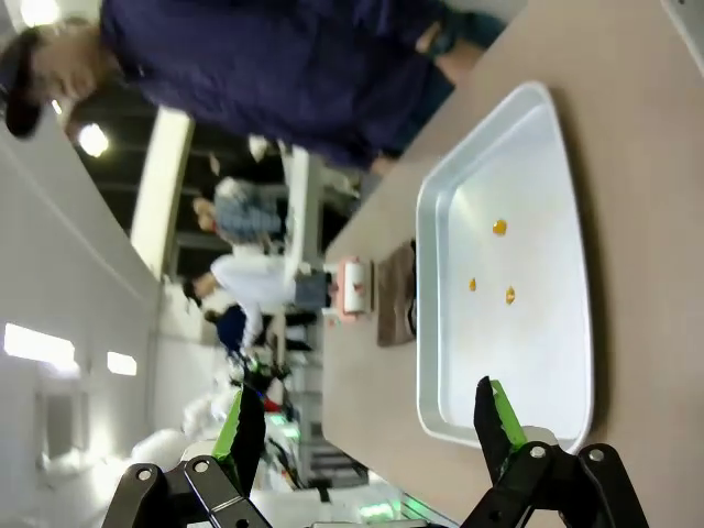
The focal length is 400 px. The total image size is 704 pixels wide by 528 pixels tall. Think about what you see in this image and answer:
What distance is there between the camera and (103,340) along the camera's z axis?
3472mm

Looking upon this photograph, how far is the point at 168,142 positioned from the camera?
17.561ft

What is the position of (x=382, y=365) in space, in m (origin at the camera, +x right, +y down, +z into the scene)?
(0.057, 0.179, 0.742)

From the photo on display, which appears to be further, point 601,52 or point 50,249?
point 50,249

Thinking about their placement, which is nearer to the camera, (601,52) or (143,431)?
(601,52)

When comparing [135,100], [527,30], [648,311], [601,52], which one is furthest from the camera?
[135,100]

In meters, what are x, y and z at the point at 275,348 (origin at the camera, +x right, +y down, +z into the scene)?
(-0.488, 0.498, 2.522)

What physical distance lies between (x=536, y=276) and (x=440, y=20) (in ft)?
1.474

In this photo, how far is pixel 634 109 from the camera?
0.244 m

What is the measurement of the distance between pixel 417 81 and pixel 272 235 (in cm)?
388.8

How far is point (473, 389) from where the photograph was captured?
441 millimetres

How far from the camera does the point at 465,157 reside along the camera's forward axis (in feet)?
1.608

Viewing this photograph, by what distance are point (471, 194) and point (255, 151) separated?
3869mm

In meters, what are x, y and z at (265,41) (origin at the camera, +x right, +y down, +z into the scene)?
(-0.138, -0.368, 0.565)

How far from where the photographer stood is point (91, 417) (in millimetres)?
3021

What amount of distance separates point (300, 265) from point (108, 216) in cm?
267.2

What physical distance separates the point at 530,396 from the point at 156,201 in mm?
5728

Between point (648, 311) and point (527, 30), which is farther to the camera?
point (527, 30)

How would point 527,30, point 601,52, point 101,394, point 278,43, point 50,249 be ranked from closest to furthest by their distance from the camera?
point 601,52, point 527,30, point 278,43, point 50,249, point 101,394

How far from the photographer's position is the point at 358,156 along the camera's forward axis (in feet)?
2.750

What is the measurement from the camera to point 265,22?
53.8cm

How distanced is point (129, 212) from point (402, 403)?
215.50 inches

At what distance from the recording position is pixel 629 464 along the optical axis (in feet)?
0.722
